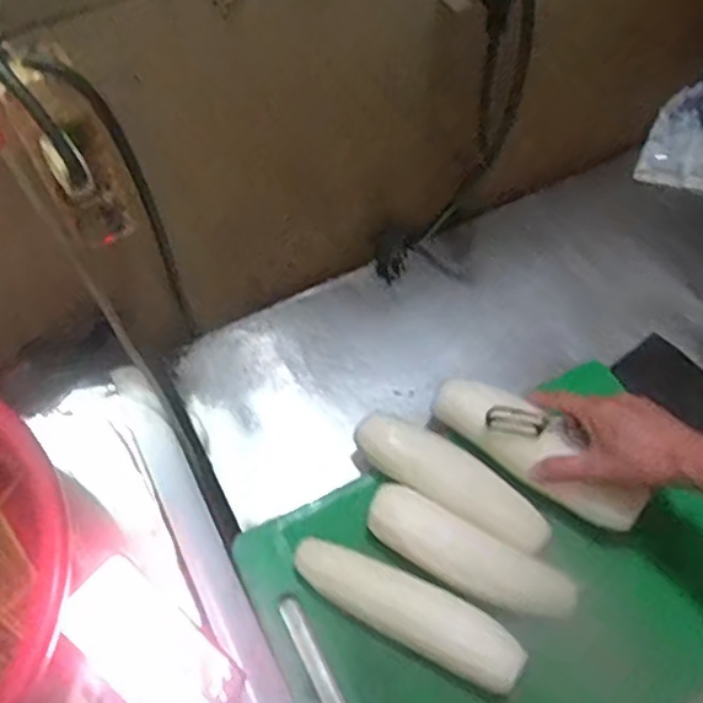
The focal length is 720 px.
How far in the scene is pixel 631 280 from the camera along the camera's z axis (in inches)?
36.04

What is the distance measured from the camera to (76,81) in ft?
1.620

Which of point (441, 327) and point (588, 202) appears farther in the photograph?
point (588, 202)

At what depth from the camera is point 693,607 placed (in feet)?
2.309

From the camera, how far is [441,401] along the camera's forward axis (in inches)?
30.49

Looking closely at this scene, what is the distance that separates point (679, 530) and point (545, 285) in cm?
33.6

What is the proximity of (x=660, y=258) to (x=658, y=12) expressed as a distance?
1.044ft

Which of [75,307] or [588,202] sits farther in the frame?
[588,202]

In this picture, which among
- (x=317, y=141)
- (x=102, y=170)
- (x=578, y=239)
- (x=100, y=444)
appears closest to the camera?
(x=102, y=170)

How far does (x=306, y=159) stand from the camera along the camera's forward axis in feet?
2.732

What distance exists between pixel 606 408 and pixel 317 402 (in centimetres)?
32.2

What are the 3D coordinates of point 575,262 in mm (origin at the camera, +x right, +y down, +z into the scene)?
(291, -115, 927)

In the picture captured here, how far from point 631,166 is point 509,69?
427 millimetres

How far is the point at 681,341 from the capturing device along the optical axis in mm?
871

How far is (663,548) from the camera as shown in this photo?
720mm

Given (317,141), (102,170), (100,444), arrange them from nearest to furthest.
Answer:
1. (102,170)
2. (100,444)
3. (317,141)

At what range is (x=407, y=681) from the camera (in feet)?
2.251

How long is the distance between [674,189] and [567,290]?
0.236 metres

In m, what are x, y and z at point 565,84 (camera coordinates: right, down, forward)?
(0.292, -0.364, 0.973)

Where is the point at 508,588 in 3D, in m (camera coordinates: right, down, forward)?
(0.147, 0.221, 0.669)

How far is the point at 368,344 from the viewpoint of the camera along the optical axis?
859 mm

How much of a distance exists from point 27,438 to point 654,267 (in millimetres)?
765
